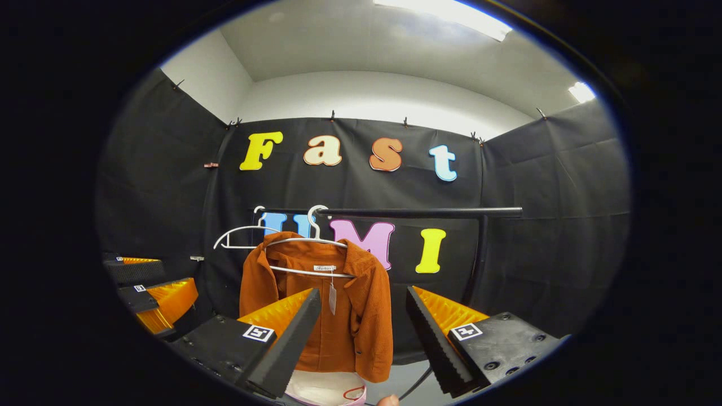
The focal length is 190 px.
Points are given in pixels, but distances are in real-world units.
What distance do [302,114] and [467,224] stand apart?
5.088ft

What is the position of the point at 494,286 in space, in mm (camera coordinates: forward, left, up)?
(886, -922, -617)

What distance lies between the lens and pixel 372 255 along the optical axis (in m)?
0.457

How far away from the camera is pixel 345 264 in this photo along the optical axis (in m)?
0.425

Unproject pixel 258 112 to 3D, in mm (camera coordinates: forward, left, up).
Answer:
(1261, 968, 1011)

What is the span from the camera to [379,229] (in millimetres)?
1004

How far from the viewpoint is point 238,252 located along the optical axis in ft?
2.925

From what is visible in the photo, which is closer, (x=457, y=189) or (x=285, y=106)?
(x=457, y=189)

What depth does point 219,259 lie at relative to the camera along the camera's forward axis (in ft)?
2.730

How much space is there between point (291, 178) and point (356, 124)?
0.616 metres

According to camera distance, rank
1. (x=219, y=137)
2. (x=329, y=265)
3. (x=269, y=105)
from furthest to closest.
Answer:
1. (x=269, y=105)
2. (x=219, y=137)
3. (x=329, y=265)

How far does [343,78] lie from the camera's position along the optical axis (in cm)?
157.6

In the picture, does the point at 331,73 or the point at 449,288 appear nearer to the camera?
the point at 449,288

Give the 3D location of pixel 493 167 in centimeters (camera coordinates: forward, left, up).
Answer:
(107.7, -99.5, 34.4)

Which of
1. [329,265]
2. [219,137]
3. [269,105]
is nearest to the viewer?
[329,265]

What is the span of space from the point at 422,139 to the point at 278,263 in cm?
121.7

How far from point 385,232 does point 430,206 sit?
334mm

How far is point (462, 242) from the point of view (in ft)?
3.368

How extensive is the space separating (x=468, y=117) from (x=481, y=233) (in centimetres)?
224.1

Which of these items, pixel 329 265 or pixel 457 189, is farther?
pixel 457 189

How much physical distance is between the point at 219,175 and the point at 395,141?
124.9 centimetres

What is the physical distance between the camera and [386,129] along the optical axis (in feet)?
3.793

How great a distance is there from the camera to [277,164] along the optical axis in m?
1.018
